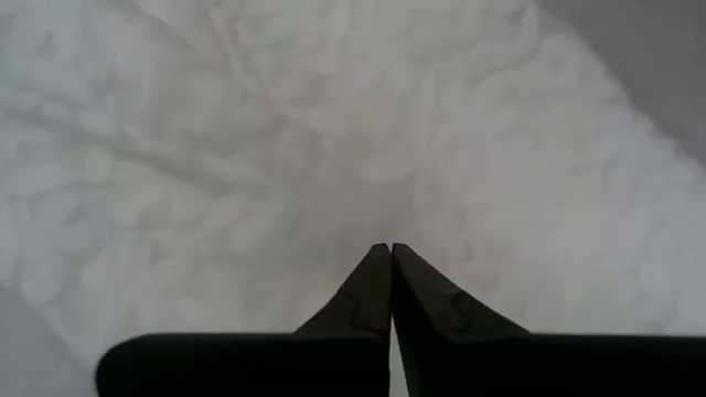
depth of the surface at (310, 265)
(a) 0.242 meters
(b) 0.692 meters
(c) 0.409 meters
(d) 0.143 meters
d
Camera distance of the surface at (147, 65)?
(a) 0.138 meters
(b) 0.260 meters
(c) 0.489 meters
a
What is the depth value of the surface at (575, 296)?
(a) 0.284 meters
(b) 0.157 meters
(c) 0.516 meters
b
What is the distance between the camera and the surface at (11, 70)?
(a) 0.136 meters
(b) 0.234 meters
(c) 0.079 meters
a
